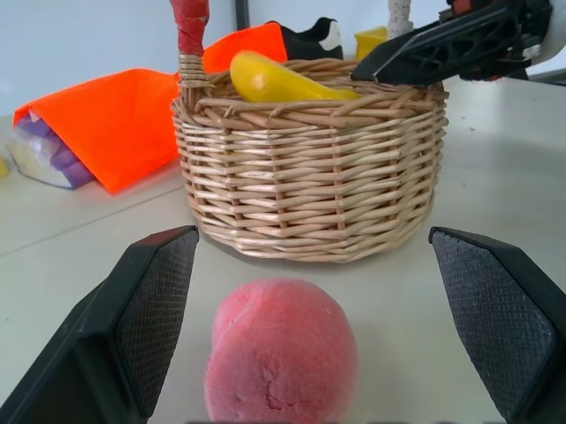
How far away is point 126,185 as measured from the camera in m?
0.336

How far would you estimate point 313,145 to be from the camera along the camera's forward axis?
187 millimetres

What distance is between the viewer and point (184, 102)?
0.208 metres

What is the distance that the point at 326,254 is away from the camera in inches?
8.75

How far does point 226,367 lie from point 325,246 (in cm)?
10.9

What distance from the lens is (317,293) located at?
14.8cm

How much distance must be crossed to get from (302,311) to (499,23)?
0.588ft

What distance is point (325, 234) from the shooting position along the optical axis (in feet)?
0.695

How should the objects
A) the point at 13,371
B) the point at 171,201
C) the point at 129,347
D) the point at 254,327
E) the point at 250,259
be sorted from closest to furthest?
the point at 129,347
the point at 254,327
the point at 13,371
the point at 250,259
the point at 171,201

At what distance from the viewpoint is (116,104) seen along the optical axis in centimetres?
36.1

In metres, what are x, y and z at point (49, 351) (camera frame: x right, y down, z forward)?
(-0.038, 0.022, 0.055)

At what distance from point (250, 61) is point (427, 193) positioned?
158mm

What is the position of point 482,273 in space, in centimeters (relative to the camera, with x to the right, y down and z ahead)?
(4.4, 1.3, 7.7)

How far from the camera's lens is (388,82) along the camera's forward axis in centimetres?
21.0

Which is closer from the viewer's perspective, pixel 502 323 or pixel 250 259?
pixel 502 323

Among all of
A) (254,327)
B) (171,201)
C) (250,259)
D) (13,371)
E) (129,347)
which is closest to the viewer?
(129,347)

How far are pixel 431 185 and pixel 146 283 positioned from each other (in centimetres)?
20.7

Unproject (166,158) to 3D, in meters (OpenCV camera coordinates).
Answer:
(-0.122, -0.058, 0.363)

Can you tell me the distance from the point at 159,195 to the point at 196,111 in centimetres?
14.1

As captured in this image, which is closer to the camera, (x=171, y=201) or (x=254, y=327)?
(x=254, y=327)

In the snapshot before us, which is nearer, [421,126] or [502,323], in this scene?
[502,323]

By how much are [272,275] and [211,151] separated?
3.46 inches

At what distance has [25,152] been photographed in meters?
0.343
